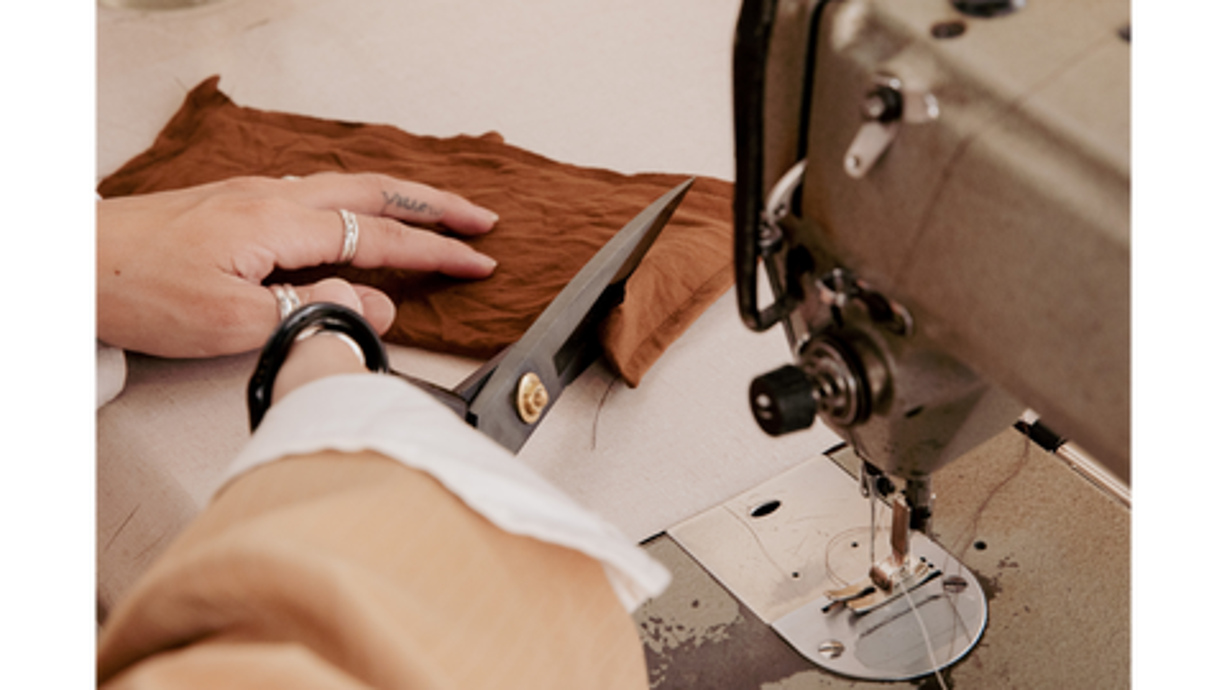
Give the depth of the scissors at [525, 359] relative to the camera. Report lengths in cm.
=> I'd estimate 59.2 centimetres.
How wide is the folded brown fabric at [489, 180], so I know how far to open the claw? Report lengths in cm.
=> That'd be about 10.6 centimetres.
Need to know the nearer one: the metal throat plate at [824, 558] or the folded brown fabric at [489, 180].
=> The closer one is the metal throat plate.
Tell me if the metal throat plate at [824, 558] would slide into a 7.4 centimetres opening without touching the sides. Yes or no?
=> yes
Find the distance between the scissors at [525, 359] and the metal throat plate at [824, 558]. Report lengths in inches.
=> The distance is about 5.3 inches.
